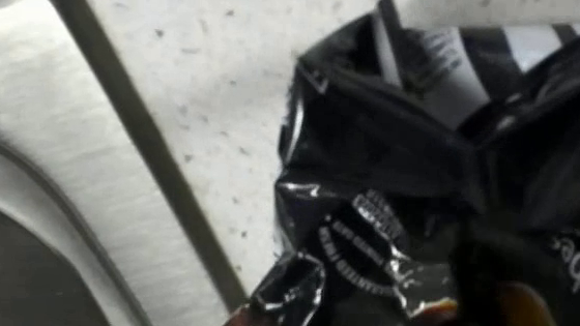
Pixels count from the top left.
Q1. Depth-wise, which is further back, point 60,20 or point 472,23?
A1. point 60,20

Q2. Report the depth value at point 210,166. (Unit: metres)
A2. roughly 0.207 m

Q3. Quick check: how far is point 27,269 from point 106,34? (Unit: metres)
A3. roughly 0.239 m

